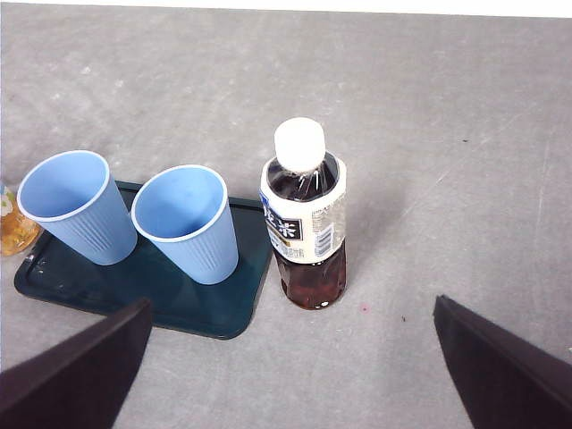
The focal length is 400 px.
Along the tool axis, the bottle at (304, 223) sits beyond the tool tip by 15 centimeters.
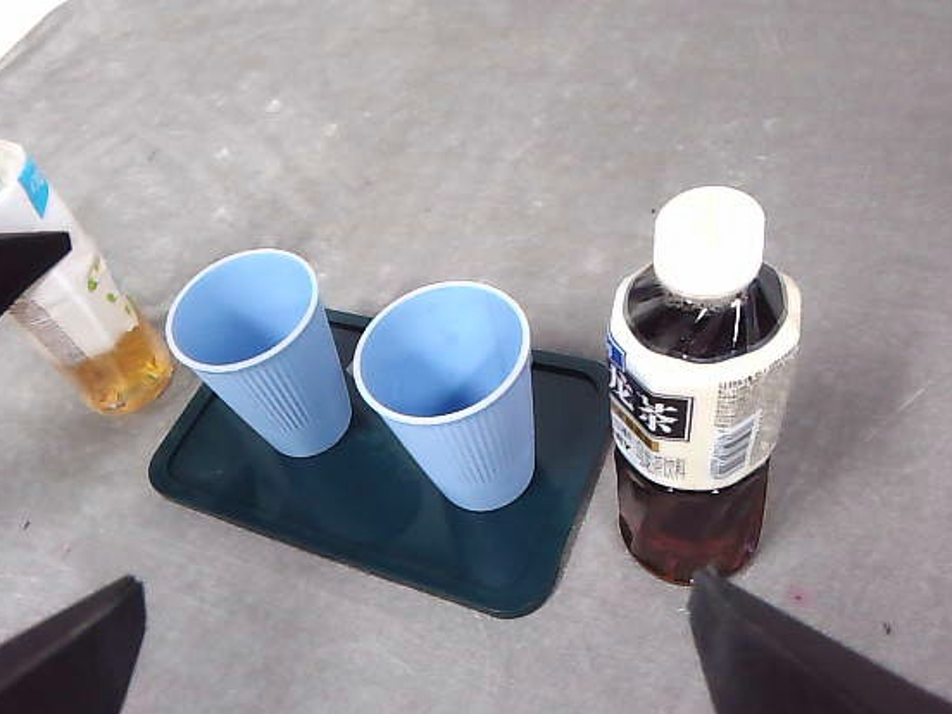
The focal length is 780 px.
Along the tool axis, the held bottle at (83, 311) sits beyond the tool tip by 34 centimeters.
